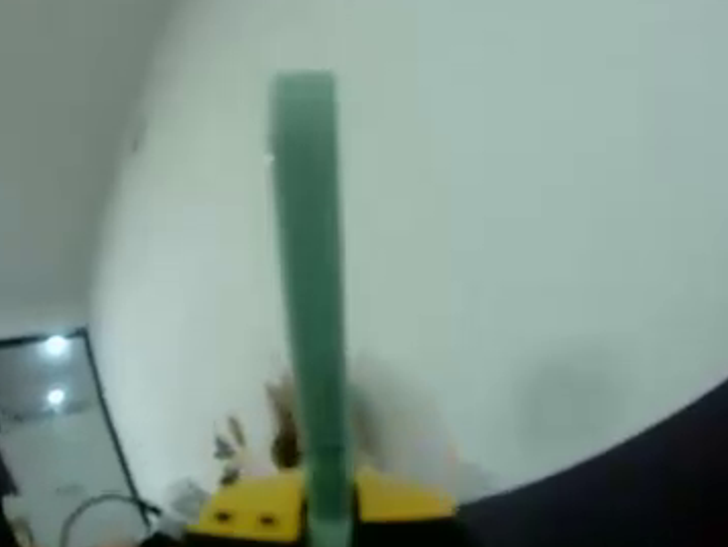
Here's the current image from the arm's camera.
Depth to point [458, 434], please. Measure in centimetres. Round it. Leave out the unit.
64
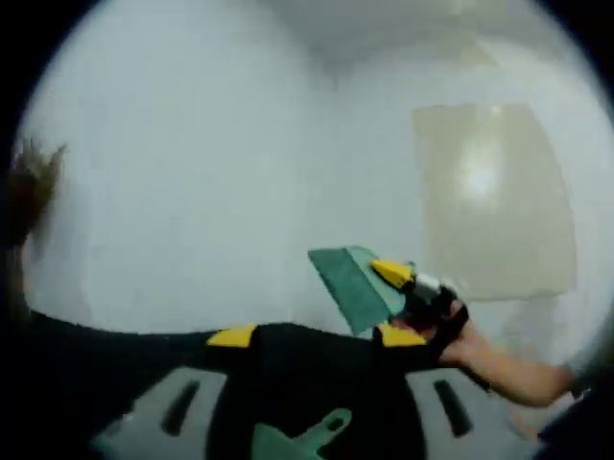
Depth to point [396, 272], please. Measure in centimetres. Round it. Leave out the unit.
24
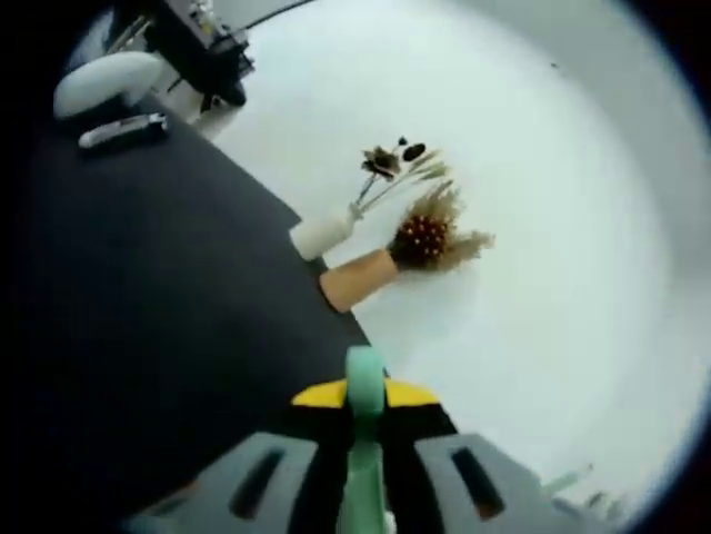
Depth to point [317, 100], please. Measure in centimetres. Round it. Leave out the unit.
65
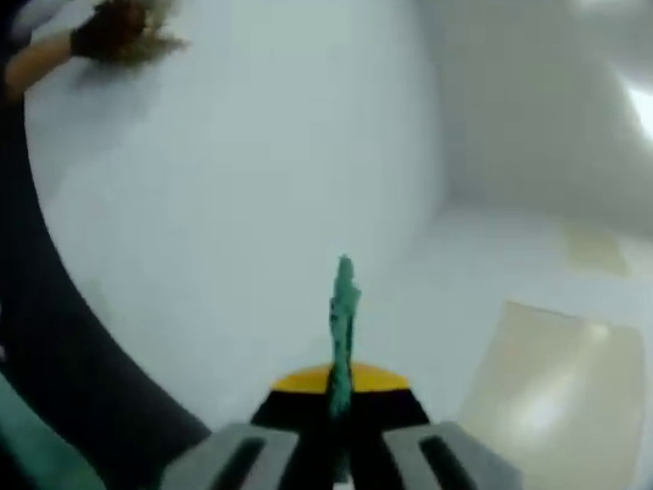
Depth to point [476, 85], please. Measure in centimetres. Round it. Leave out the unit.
102
